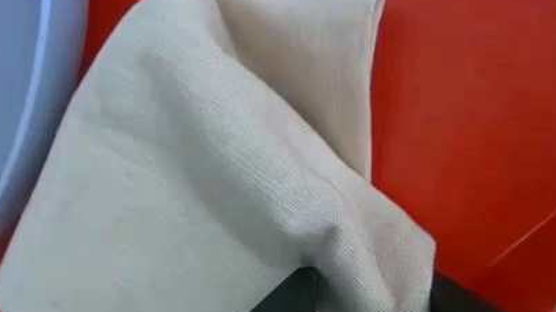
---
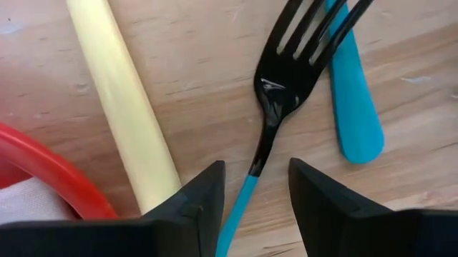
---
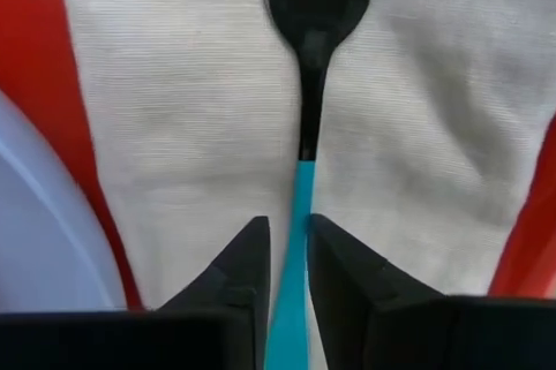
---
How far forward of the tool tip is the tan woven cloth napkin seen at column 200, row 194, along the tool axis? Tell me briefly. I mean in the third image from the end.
Looks like 1.0in.
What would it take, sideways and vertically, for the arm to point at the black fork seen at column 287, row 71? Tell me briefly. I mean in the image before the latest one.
0.4in to the right and 1.8in up.
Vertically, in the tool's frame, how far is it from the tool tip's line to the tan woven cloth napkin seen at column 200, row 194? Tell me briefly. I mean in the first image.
Nudge it 0.6in up.
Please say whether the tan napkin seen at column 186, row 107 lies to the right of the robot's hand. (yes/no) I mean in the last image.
No
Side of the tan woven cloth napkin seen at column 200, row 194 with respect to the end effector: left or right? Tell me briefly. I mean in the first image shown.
Left, that's it.
